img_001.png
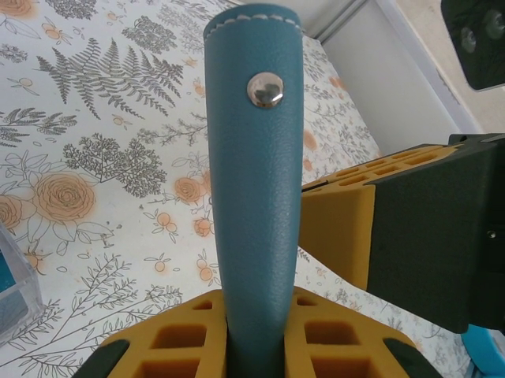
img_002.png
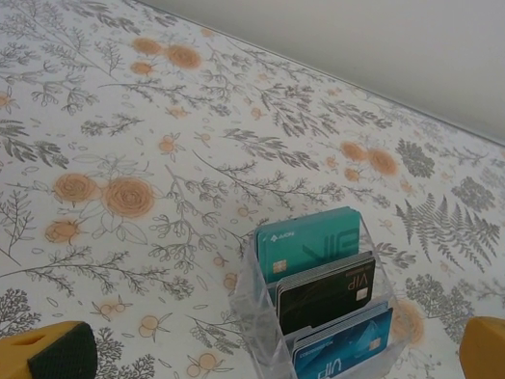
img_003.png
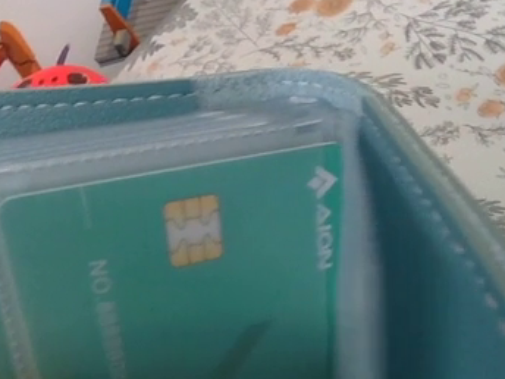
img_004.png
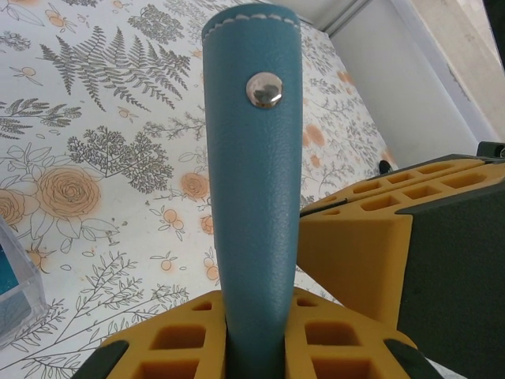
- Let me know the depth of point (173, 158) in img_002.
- 35.2 cm
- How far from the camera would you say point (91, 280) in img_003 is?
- 8.2 cm
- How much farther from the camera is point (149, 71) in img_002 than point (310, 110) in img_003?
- 31.8 cm
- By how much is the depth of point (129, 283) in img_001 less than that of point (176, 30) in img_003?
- 48.4 cm
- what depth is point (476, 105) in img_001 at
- 63.1 cm
